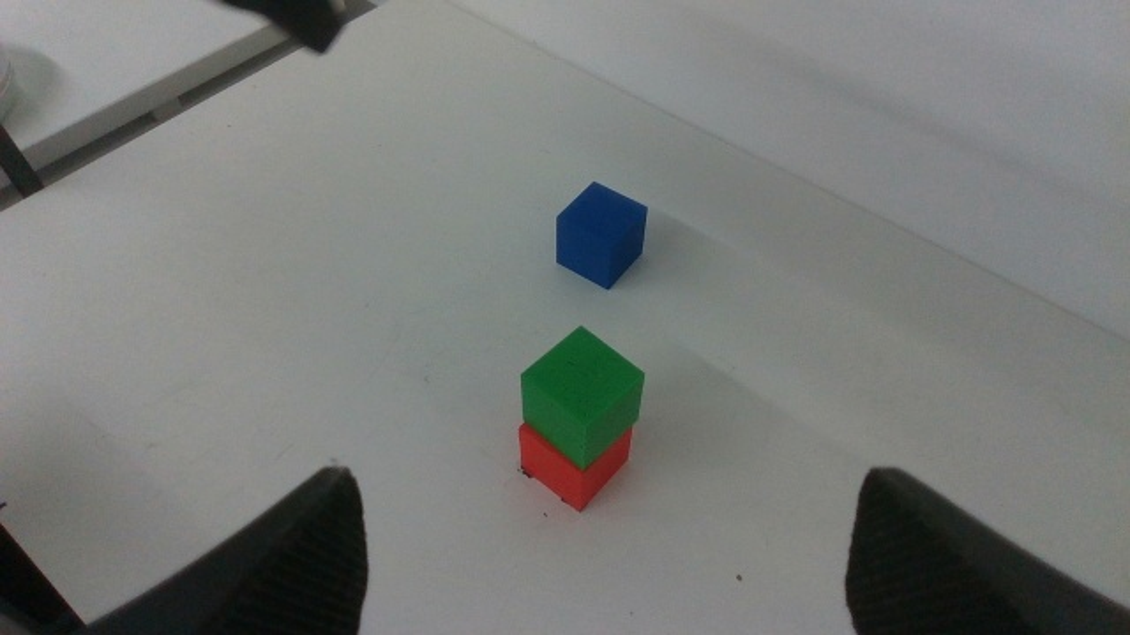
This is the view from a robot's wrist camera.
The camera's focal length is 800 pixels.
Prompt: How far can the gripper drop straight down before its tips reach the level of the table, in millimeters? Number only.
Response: 362

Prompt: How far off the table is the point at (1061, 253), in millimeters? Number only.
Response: 43

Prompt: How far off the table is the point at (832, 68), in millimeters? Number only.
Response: 107

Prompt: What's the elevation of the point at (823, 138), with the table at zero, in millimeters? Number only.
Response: 45

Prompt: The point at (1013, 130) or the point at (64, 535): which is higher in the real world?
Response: point at (1013, 130)

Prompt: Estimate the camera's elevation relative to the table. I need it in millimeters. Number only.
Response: 476

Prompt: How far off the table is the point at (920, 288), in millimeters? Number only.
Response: 0

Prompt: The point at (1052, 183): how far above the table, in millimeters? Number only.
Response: 93

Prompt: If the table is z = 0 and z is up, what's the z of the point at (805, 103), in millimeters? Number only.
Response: 69

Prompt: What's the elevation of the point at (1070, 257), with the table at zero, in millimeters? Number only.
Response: 43

